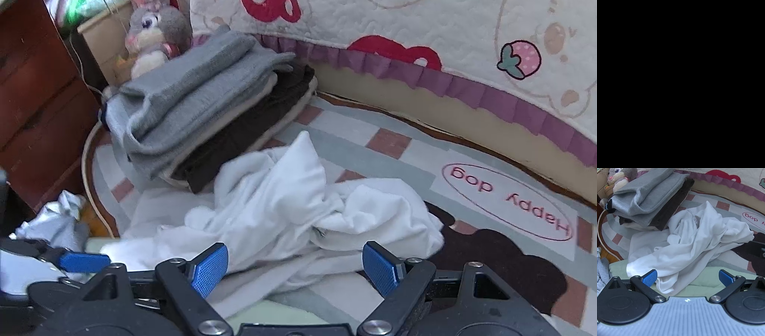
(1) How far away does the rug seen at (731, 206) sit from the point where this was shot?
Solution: The camera is 45.3 centimetres from the rug seen at (731, 206).
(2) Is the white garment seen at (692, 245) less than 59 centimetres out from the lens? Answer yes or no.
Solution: yes
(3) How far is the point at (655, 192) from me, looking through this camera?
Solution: Around 26.8 centimetres.
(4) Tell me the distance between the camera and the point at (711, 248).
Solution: Roughly 30.7 centimetres.
